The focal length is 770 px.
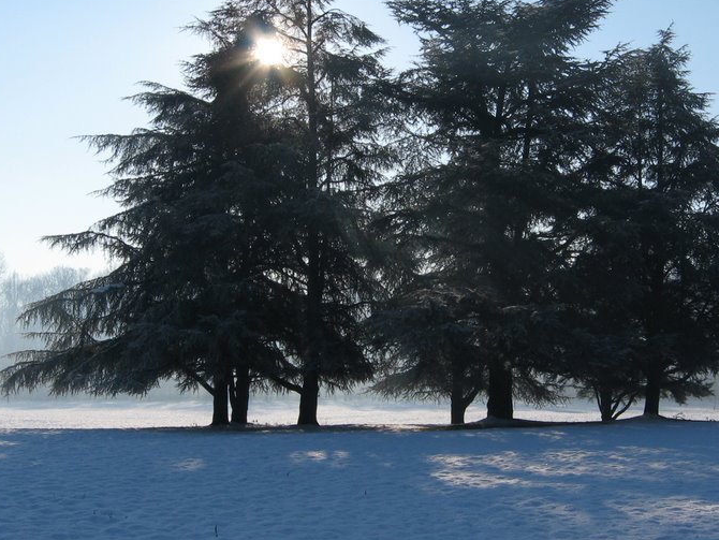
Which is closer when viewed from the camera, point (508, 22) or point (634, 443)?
point (634, 443)

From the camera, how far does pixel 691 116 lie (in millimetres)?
22464

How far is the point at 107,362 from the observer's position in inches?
821

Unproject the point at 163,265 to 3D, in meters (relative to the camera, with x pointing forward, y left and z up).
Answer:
(20.65, 5.22, 0.13)

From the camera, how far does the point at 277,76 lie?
21705 mm

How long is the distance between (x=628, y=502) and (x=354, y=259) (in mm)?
13331

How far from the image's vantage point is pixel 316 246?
71.9ft

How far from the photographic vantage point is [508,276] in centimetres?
2099

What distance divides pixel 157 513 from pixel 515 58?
51.1 feet

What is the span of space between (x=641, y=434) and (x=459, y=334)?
4.69 m

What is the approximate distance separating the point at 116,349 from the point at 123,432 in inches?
85.8

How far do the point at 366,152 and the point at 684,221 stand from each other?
30.0ft

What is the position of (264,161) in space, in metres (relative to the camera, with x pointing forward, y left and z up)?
(20.84, 2.58, 2.95)

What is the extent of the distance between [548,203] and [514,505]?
11.7 m

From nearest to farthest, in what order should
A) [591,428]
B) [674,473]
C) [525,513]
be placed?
1. [525,513]
2. [674,473]
3. [591,428]

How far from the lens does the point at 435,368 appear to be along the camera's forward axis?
65.5 ft

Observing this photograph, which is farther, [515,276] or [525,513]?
[515,276]

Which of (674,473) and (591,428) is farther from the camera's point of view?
(591,428)

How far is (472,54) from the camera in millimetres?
21050

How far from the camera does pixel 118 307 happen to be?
21.9 metres

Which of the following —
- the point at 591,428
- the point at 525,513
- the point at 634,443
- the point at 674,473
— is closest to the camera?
the point at 525,513

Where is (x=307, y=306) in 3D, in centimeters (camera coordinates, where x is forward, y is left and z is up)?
(2168, 146, -101)

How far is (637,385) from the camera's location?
2283cm
